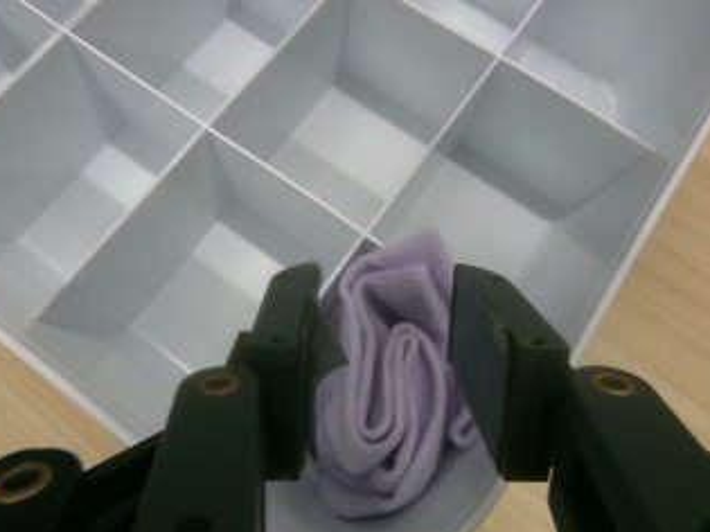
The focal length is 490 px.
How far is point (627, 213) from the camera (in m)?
0.143
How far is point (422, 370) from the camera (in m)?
0.138
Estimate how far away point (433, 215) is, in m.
0.205
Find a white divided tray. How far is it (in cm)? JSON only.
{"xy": [129, 152], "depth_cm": 20.8}
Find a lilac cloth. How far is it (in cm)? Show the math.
Pixel: (415, 413)
Opposite edges: (368, 254), (404, 504)
Size in pixels = sqrt((404 - 368)**2 + (504 - 254)**2) = 253 px
Real size ~ 6.9 cm
Depth = focal length * real size / size in pixels = 490 * 6.9 / 253 = 13.4 cm
